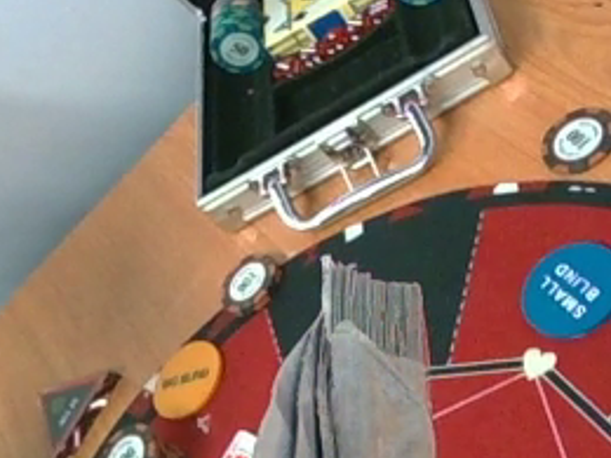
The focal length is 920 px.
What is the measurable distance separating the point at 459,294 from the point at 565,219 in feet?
0.206

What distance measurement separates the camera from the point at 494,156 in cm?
49.0

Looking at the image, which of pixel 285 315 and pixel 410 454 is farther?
pixel 285 315

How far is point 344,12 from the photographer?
2.017ft

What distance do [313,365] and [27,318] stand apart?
24.67 inches

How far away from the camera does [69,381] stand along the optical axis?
0.600 meters

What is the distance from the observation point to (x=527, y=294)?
0.420 meters

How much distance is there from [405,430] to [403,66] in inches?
17.37

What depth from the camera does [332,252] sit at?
520 millimetres

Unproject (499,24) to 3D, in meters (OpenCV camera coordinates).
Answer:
(0.116, -0.122, 0.549)

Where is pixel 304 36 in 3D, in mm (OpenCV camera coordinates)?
(0, -129, 628)

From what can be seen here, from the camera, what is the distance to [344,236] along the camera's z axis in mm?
522

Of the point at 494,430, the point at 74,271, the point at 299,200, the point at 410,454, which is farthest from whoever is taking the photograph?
the point at 74,271

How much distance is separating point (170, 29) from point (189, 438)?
37.3cm

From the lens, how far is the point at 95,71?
746mm

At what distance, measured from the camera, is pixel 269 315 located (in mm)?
524

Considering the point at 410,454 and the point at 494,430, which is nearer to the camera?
the point at 410,454

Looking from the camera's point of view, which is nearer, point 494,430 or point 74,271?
point 494,430

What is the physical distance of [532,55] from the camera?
517mm

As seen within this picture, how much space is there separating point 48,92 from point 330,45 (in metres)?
0.249

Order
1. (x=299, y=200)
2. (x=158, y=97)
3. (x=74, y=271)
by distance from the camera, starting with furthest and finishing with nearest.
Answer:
(x=158, y=97) → (x=74, y=271) → (x=299, y=200)

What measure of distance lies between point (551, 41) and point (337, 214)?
0.156 metres

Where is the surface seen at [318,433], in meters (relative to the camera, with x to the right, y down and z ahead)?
(0.001, 0.020, 0.090)
